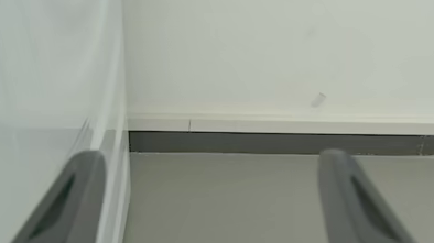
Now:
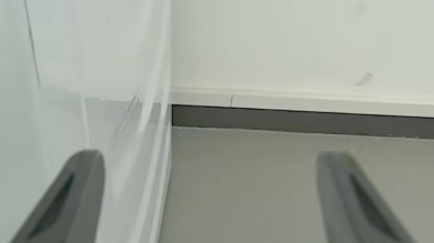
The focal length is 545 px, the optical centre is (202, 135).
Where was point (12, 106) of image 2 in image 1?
out of view
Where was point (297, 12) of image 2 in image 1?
[250, 36]
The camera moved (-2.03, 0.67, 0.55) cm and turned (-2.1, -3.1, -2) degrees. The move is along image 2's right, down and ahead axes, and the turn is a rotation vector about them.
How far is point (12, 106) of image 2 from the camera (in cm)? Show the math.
In image 1: out of view, so can't triangulate
Depth by eye ≈ 21.9 cm
